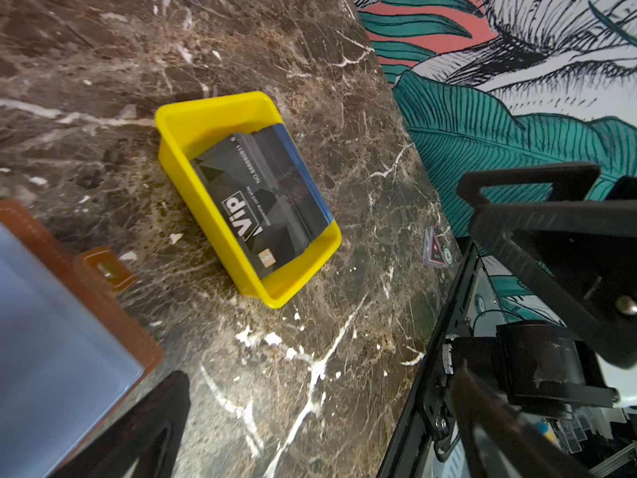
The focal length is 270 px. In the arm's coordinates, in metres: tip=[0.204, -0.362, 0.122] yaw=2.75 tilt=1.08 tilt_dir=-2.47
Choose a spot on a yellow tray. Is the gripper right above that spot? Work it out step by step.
Yellow tray: pixel (196, 123)
Going straight down, the gripper lands at: (196, 374)
Error right in the picture ~ -0.038 m
Error up in the picture ~ 0.141 m
Picture right, in the arm's axes = (cos(yaw), sin(yaw)) = (cos(2.75), sin(2.75)) = (-0.924, 0.382)
Picture up, in the arm's axes = (-sin(yaw), cos(yaw)) = (-0.382, -0.924)
Move = error right * picture right + error up * picture up = -0.038 * (-0.924, 0.382) + 0.141 * (-0.382, -0.924) = (-0.019, -0.145) m
Goal = tip + move = (0.204, -0.362) + (-0.019, -0.145) = (0.185, -0.507) m
Length of the move = sqrt((-0.019)**2 + (-0.145)**2) = 0.146 m
Lined up (within 0.02 m)? 0.146 >= 0.02, so no
